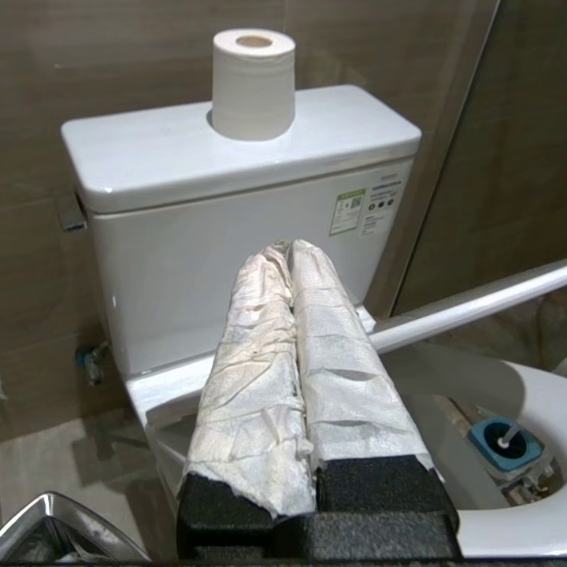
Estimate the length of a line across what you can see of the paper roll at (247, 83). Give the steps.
True span ~ 9.2 cm
Endpoints: (212, 83), (294, 85)
Apparent span = sqrt((294 - 212)**2 + (85 - 83)**2) = 82 px
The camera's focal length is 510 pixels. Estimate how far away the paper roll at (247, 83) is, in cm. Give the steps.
Distance = focal length * true span / apparent span = 510 * 9.2 / 82 = 57.2 cm
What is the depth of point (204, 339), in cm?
73.0
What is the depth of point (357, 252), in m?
0.738
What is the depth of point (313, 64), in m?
0.778
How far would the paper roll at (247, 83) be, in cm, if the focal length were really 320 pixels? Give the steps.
Distance = focal length * true span / apparent span = 320 * 9.2 / 82 = 35.9 cm
